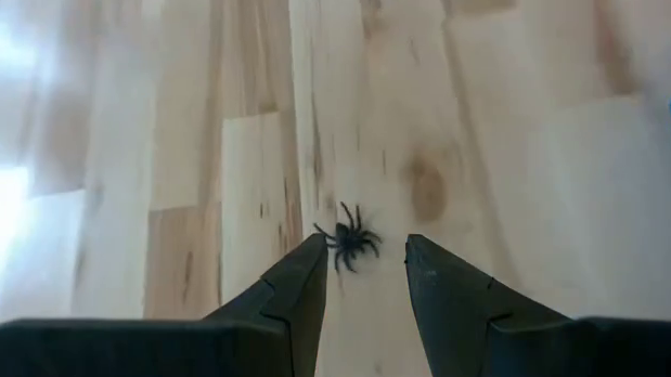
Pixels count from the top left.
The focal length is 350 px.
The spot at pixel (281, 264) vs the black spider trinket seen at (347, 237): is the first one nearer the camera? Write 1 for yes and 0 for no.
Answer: 1
